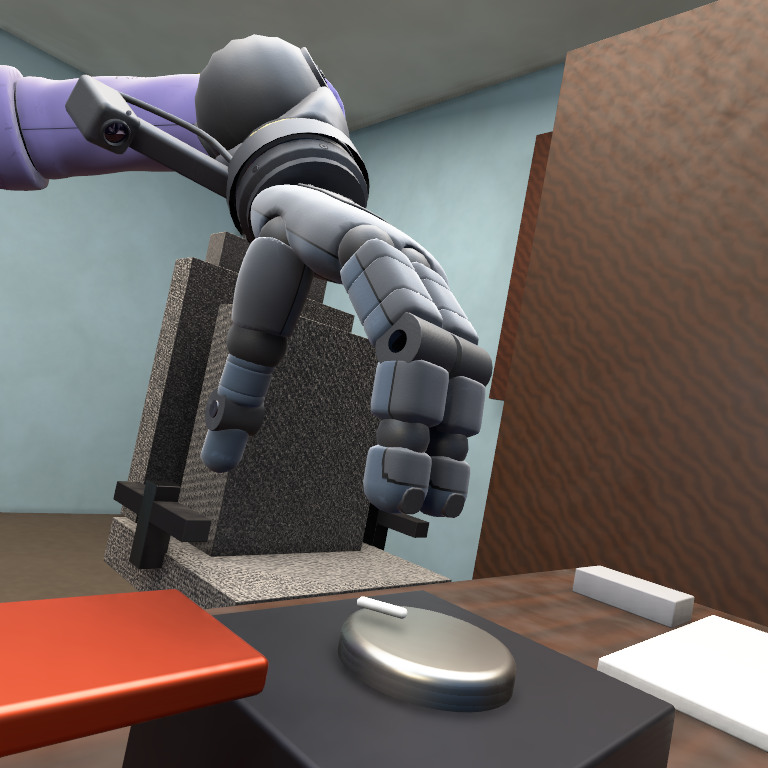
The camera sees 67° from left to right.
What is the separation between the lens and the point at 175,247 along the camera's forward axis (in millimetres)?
3859

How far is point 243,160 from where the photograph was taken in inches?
9.50

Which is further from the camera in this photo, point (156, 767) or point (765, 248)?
point (765, 248)

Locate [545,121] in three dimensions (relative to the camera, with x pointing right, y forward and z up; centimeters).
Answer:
(70.2, 249.8, 114.1)

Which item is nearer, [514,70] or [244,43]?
[244,43]

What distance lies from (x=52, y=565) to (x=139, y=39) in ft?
8.58

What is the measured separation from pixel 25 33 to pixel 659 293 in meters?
3.56

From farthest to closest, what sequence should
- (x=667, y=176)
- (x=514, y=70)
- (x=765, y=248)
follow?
(x=514, y=70), (x=667, y=176), (x=765, y=248)

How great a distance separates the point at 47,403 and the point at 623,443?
3326 millimetres

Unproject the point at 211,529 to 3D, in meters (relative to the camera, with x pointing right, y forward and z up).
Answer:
(-0.349, 1.163, -0.294)

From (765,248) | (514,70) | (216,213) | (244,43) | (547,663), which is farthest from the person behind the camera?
(216,213)

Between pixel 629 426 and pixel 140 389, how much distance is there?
3338 millimetres

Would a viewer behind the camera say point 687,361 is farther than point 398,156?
No

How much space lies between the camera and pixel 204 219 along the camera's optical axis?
13.073 ft

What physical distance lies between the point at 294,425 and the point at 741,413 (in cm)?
88.2

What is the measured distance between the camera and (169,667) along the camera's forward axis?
110 millimetres

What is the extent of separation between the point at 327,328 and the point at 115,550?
0.68 metres

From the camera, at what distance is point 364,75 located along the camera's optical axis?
2869 millimetres

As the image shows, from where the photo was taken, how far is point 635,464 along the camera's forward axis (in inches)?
46.37

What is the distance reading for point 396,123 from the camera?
10.459ft

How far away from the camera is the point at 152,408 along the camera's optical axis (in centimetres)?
133.4

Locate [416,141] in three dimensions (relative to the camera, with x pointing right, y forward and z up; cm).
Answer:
(17.2, 304.8, 128.6)

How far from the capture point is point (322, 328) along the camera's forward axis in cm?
129.2
